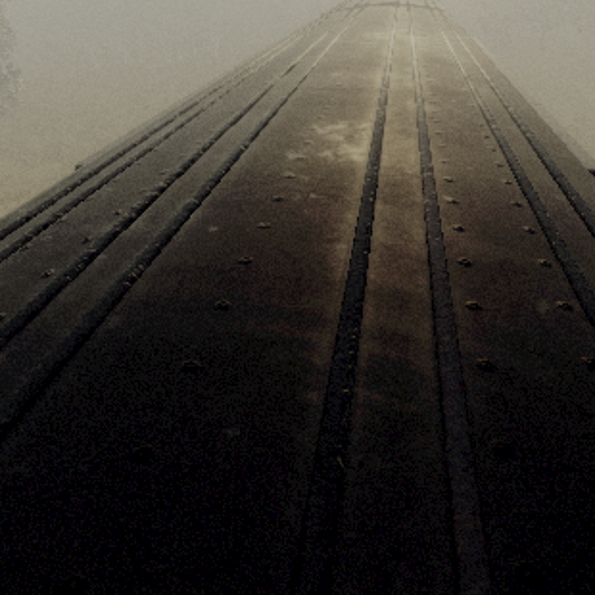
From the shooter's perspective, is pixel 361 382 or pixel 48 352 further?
pixel 48 352

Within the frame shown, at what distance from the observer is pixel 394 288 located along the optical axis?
2.22 m

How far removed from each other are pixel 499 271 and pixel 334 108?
104 inches

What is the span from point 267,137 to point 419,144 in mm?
1004

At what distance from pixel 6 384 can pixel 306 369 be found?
0.87m

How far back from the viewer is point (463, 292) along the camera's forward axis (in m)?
2.25

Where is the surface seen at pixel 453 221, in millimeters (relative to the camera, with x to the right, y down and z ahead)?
(714, -355, 2808)

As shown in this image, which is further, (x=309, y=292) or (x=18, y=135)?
(x=18, y=135)

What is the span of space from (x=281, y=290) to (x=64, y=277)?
880 mm

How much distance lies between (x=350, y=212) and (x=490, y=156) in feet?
4.86

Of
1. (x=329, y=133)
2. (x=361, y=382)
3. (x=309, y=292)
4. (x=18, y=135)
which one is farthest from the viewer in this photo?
(x=18, y=135)

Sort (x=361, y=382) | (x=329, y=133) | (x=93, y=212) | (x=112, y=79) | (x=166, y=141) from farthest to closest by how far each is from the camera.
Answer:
(x=112, y=79)
(x=166, y=141)
(x=329, y=133)
(x=93, y=212)
(x=361, y=382)

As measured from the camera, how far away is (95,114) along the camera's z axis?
30.0 m

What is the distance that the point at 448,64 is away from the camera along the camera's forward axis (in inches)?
275

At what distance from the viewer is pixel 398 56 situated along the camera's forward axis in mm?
7121

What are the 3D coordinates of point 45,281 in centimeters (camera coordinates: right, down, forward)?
(-102, -7, 247)

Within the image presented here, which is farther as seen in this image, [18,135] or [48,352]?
[18,135]

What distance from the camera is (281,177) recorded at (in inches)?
127

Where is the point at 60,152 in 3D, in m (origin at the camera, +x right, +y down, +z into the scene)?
(-9.48, -5.78, 23.71)

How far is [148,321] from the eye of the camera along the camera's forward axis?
80.5 inches
